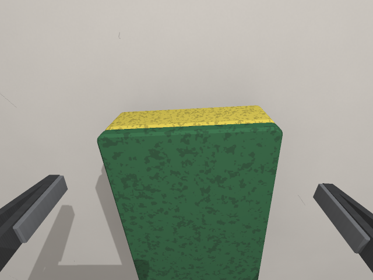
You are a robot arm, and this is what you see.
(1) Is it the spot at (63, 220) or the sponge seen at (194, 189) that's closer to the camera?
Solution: sponge seen at (194, 189)
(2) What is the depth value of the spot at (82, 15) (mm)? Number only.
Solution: 80
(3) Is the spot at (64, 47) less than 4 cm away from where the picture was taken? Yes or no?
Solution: no
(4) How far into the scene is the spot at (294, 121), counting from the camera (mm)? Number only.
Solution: 97
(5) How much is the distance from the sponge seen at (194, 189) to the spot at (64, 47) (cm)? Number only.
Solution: 8.1
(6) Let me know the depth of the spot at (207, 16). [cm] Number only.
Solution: 7.8
